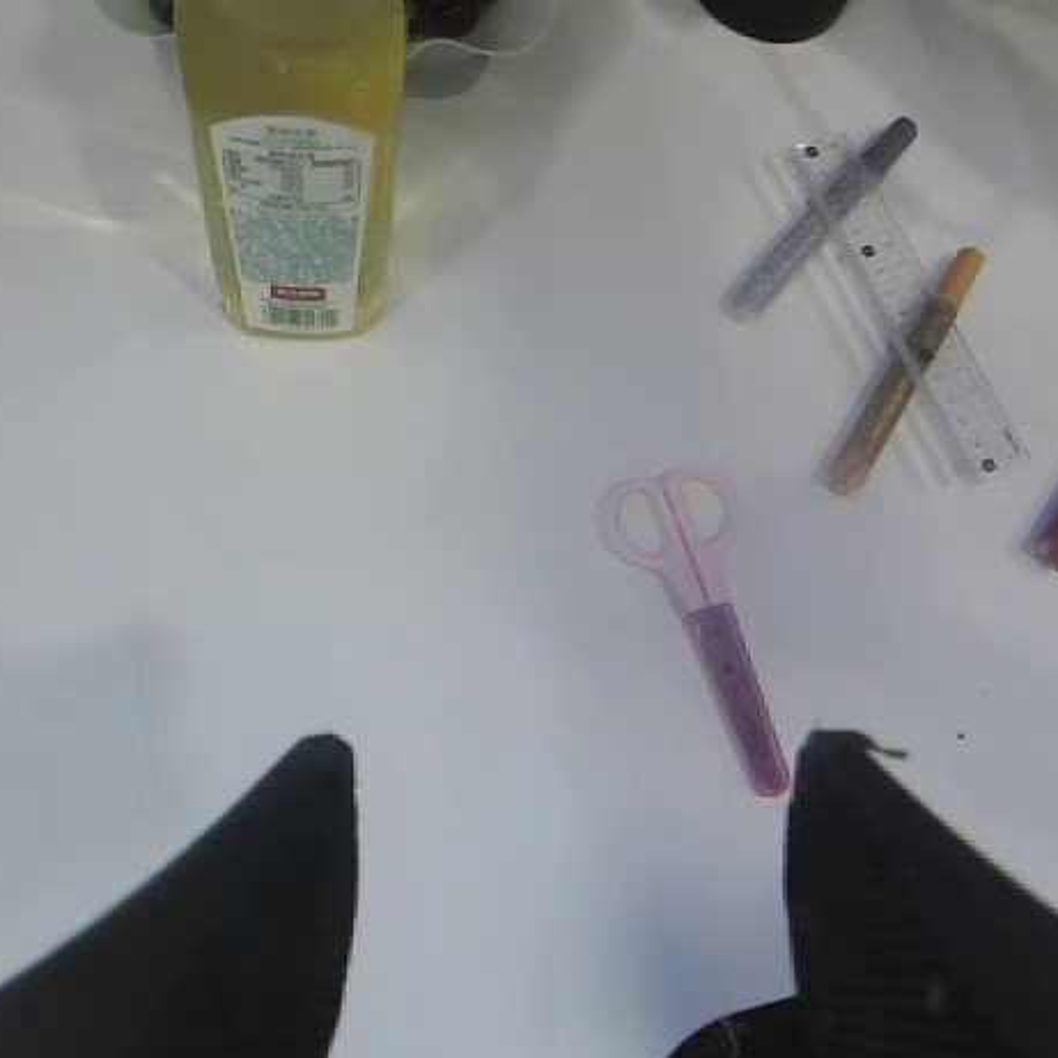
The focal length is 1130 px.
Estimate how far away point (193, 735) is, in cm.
36.8
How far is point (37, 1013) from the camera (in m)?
0.071
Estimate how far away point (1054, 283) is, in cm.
49.5
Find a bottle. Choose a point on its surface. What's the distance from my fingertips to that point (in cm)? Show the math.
Where the fingertips would meet: at (576, 811), depth: about 12.0 cm
Bottle: at (294, 175), depth: about 32.4 cm
Ahead = object depth - fingertip depth = 32.4 - 12.0 = 20.4 cm
Right of the fingertips: about -7.7 cm
Down from the fingertips: about -12.8 cm
Distance = sqrt(ahead^2 + right^2 + down^2) = sqrt(20.4^2 + (-7.7)^2 + (-12.8)^2) = 25.3 cm
